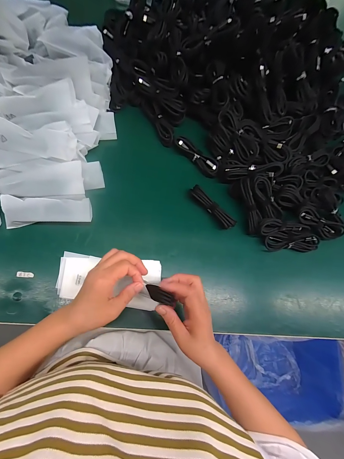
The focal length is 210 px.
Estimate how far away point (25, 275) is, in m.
0.375
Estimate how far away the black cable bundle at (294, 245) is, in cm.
43.0
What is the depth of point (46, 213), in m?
0.363
